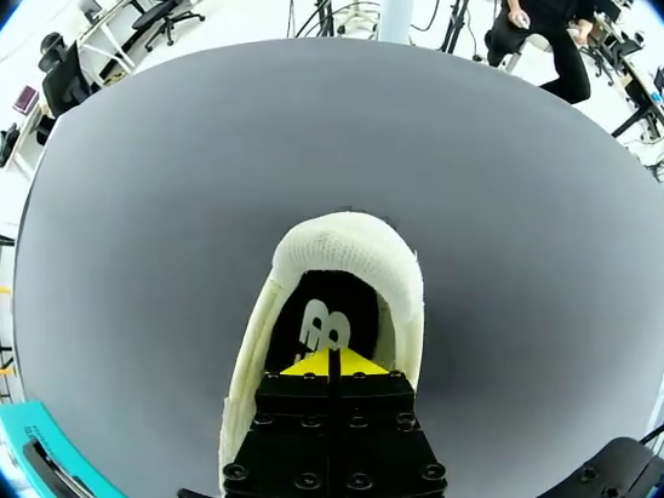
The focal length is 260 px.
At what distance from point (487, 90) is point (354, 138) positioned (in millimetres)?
179

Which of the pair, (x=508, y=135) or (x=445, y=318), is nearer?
(x=445, y=318)

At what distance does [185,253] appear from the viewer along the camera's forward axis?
19.5 cm

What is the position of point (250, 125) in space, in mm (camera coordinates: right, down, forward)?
(-78, -118, 216)

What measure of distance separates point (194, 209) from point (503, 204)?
0.27m

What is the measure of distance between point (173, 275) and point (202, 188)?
0.08 m

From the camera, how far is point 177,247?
0.647 feet

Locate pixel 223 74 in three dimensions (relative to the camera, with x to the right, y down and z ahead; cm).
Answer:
(-13.3, -21.3, 23.9)

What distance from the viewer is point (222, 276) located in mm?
189

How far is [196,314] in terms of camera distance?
18.4cm

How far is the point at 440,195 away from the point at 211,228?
7.45 inches

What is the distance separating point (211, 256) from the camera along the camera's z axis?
193mm

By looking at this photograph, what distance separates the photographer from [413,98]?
20.9cm

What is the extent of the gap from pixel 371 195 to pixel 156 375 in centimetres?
25.1

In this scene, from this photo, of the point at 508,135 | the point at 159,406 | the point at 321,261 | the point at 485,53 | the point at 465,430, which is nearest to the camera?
the point at 321,261

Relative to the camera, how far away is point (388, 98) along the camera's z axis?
211 mm

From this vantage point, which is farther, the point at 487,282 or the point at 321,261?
the point at 487,282

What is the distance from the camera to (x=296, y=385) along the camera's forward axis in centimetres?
7.8

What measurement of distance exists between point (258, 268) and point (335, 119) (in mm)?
145

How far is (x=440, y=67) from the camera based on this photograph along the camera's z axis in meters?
0.22

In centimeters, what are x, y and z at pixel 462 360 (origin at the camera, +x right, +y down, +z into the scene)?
(9.8, 8.4, 16.2)

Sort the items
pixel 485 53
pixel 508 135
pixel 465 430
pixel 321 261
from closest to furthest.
pixel 321 261 → pixel 465 430 → pixel 508 135 → pixel 485 53

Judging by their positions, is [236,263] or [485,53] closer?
[236,263]
